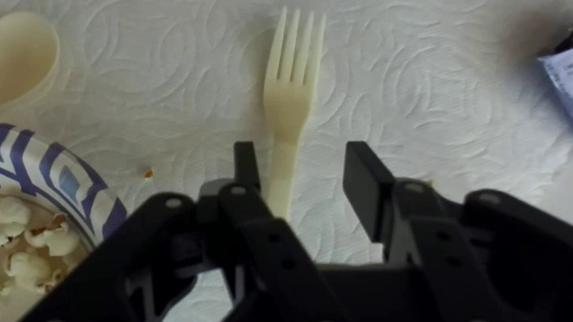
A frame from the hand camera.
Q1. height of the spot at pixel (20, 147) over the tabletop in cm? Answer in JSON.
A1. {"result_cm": 3.6}

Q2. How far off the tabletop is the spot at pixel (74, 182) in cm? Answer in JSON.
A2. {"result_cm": 3.6}

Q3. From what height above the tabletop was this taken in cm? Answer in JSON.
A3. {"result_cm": 19.7}

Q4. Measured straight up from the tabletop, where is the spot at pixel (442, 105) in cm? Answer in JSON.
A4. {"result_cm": 0.0}

